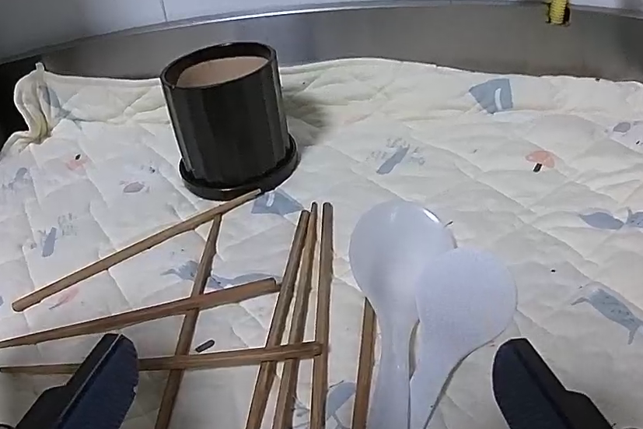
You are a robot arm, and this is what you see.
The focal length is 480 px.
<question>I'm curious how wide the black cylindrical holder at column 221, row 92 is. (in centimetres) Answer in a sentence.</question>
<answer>In reality, the black cylindrical holder at column 221, row 92 is 9.6 centimeters wide.</answer>
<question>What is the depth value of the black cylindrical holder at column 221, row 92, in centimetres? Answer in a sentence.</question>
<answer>The z-distance from the camera to the black cylindrical holder at column 221, row 92 is 36.3 centimeters.</answer>
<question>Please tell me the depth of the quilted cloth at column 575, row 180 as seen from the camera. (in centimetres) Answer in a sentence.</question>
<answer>In this image, the depth of the quilted cloth at column 575, row 180 is roughly 38.2 centimeters.</answer>
